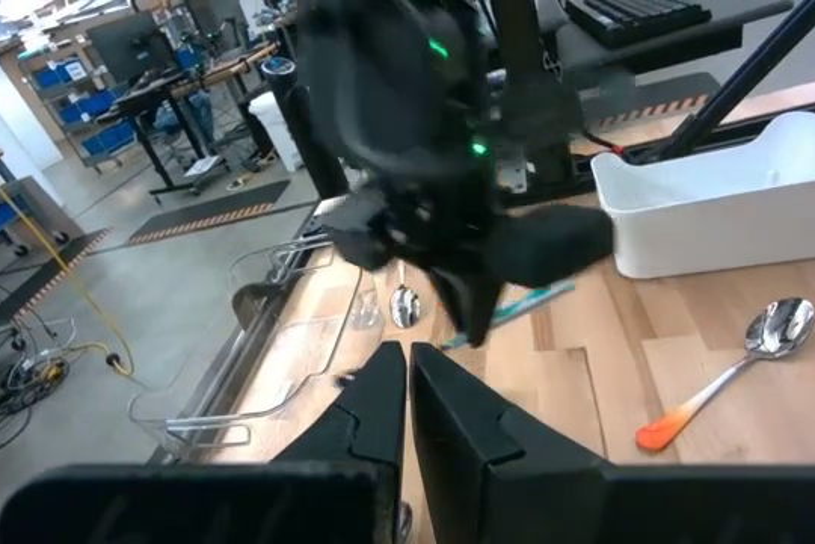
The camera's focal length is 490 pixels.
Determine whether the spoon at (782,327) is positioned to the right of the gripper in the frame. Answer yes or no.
Yes
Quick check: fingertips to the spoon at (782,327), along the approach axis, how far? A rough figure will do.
Roughly 9 in
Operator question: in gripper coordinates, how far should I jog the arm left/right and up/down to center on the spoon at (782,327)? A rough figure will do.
12 in to the right; 4 in down
